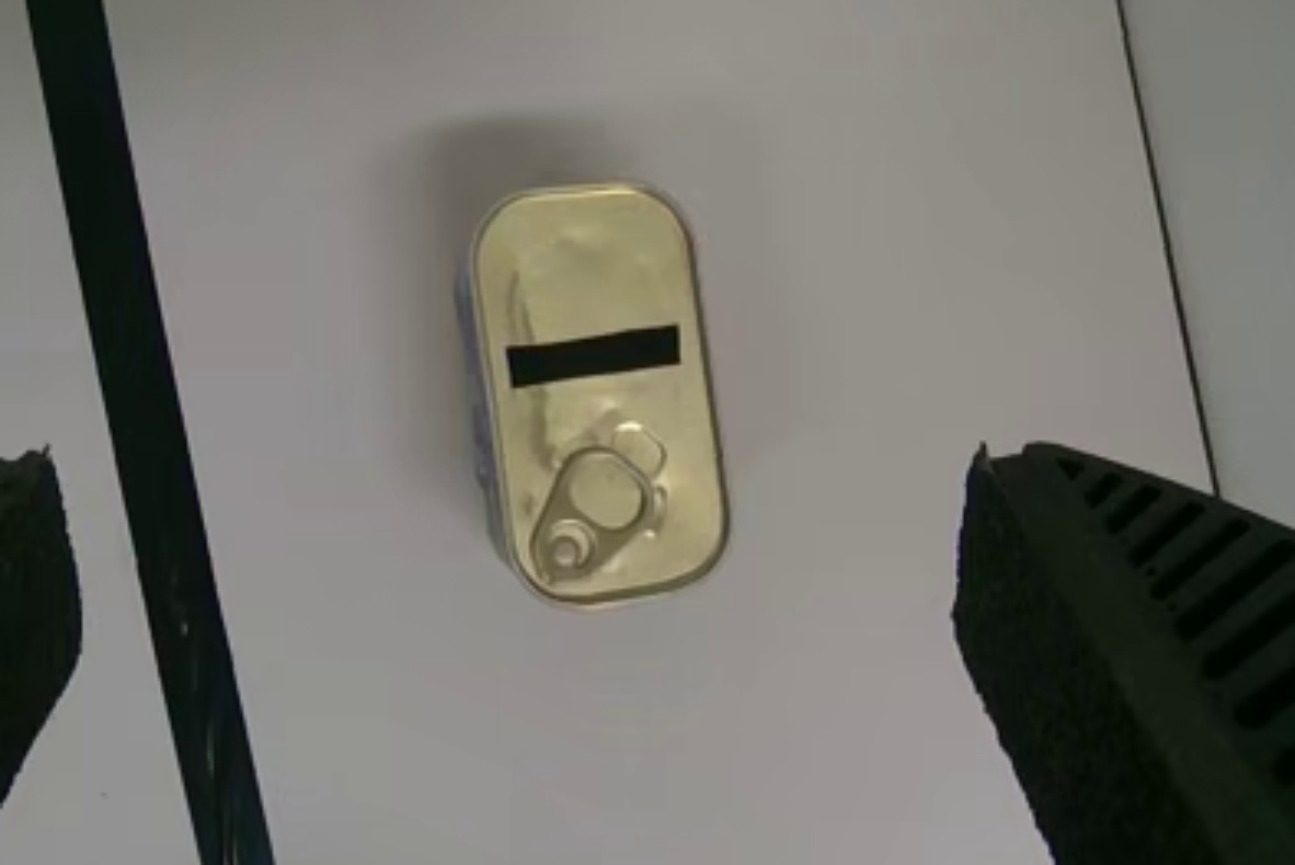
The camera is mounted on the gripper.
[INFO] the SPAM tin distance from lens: 31.6 centimetres
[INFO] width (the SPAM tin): 5.8 centimetres
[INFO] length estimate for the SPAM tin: 10.1 centimetres
